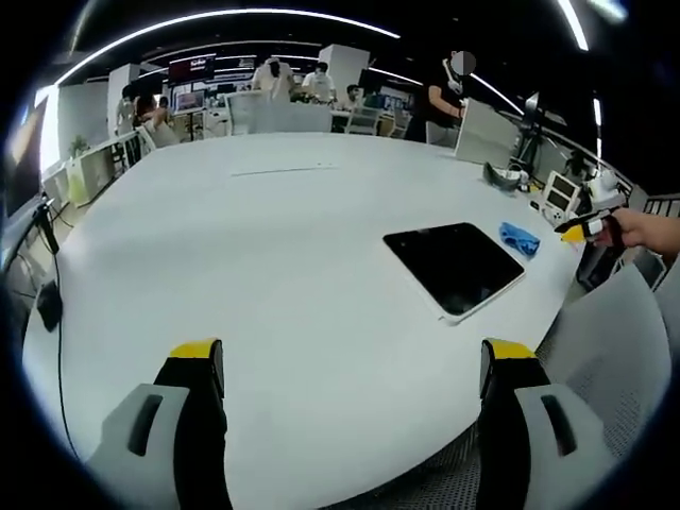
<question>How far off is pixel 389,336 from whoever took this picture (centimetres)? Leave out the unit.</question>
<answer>21.1</answer>
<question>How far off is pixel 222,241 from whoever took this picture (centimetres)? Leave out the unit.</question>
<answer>29.2</answer>
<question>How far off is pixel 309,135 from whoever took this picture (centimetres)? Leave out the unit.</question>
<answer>102.7</answer>
